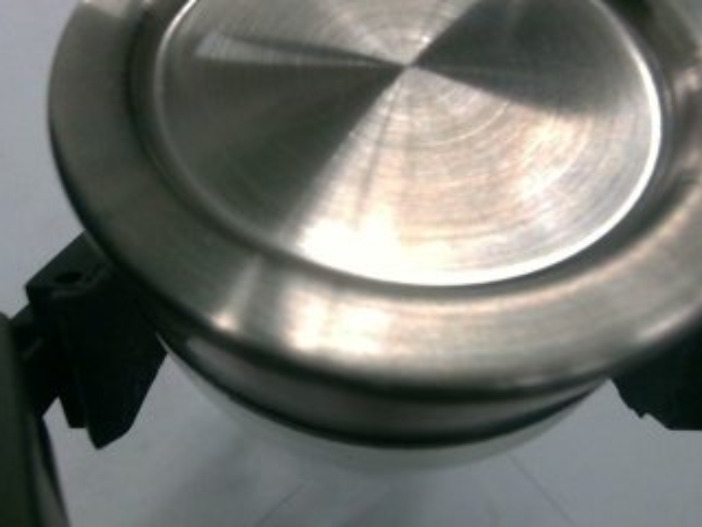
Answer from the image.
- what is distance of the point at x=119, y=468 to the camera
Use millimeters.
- 145 mm
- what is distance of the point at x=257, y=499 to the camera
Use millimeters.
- 146 mm
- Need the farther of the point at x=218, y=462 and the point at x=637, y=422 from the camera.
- the point at x=637, y=422
